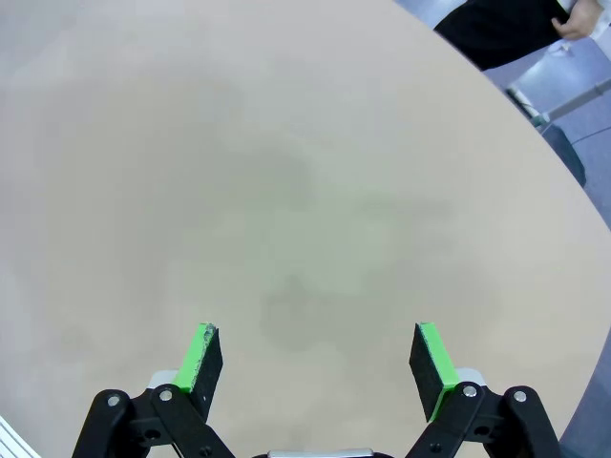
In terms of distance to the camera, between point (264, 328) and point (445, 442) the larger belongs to point (264, 328).
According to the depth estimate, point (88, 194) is 239mm from the camera.
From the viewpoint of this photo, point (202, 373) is 110mm away.
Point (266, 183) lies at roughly 264mm from the camera.
